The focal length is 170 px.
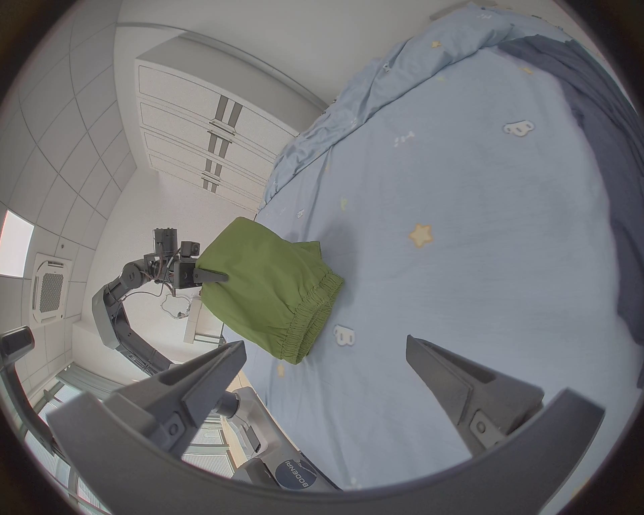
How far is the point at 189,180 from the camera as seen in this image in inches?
72.19

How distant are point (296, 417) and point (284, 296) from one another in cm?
27.0

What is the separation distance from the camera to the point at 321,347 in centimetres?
30.6

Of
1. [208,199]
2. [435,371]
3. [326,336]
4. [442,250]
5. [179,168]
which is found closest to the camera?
[435,371]

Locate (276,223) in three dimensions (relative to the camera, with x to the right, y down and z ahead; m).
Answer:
(-0.213, -0.168, 0.804)

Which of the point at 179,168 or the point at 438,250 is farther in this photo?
the point at 179,168

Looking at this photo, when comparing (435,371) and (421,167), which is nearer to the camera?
(435,371)

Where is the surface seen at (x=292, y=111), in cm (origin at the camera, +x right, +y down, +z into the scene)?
(-22.6, -115.6, 110.1)

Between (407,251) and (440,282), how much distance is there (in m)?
0.07

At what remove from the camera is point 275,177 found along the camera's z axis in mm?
956

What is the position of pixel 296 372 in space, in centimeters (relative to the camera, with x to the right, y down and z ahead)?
(-5.4, 24.6, 33.4)

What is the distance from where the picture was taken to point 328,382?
0.26m

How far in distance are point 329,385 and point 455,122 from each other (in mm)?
519

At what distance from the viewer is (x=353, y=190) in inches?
15.51

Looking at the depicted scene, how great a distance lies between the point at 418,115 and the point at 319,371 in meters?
0.57

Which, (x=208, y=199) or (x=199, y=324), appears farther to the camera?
(x=199, y=324)

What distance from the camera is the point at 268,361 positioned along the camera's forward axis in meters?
0.44

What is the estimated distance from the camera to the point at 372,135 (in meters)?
0.41

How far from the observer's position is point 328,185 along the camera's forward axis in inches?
19.73

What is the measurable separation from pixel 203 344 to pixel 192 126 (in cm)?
346.4

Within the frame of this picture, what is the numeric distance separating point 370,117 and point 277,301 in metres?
0.59

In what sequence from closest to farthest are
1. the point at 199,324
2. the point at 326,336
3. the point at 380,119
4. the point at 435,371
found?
the point at 435,371 → the point at 326,336 → the point at 380,119 → the point at 199,324

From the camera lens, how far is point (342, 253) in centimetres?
34.9
